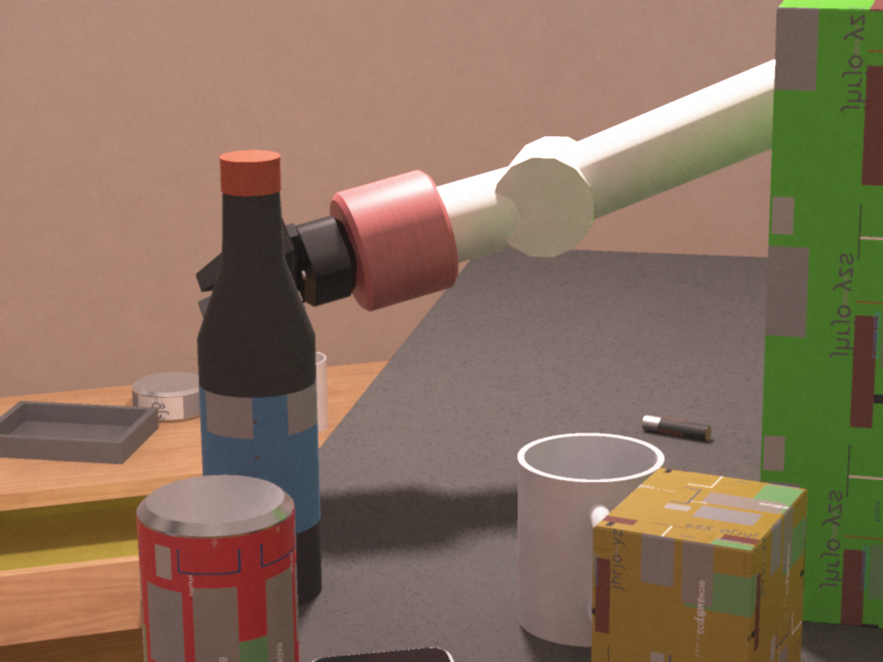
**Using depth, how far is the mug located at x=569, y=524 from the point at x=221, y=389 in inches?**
7.3 in.

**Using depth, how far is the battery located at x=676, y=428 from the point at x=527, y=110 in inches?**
107.4 in.

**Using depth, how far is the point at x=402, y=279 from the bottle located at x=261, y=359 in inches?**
6.6 in.

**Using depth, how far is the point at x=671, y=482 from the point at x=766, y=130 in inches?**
13.3 in.

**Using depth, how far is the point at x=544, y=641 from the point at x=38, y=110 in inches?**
112.9 in.

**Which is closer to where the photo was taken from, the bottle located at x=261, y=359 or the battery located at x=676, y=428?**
The bottle.

